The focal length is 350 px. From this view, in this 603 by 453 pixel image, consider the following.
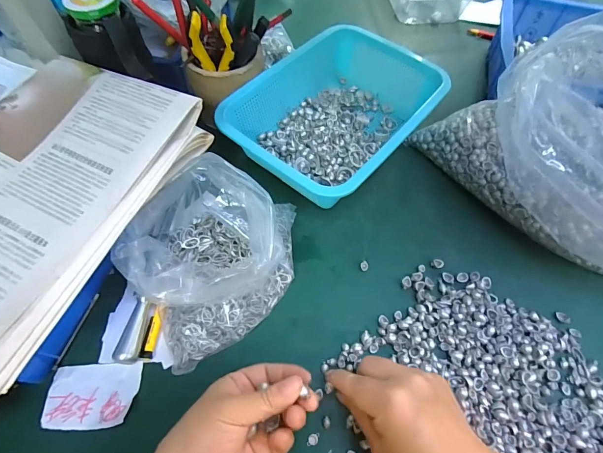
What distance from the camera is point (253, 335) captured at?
0.349 m

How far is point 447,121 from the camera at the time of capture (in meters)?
0.449

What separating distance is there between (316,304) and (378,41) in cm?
38.0

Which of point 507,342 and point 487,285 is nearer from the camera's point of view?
point 507,342

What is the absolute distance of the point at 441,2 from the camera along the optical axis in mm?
645

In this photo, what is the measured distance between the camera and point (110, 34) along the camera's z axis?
13.55 inches

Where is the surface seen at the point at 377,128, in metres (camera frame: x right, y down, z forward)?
(0.108, -0.138, 0.489)

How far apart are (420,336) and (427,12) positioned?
59.7 centimetres

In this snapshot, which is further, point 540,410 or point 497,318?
point 497,318

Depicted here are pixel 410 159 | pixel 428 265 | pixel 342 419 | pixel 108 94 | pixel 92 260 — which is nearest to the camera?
pixel 92 260

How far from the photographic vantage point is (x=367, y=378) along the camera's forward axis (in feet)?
0.899

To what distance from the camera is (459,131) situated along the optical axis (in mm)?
425

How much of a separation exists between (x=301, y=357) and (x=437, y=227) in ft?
0.735

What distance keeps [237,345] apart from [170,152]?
193mm

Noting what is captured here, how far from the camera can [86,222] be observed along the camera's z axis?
289 millimetres

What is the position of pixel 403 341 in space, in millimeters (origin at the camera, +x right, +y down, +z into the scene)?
(102, 114, 341)

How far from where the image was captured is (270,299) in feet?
1.175

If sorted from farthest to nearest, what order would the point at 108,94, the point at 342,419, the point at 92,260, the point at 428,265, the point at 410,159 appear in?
the point at 410,159
the point at 428,265
the point at 108,94
the point at 342,419
the point at 92,260

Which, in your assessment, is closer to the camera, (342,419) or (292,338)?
(342,419)

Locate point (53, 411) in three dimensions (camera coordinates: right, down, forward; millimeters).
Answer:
(-216, 162, 315)

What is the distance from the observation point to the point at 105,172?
0.310m

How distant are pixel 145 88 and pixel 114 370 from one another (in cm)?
26.9

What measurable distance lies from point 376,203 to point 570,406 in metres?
0.274
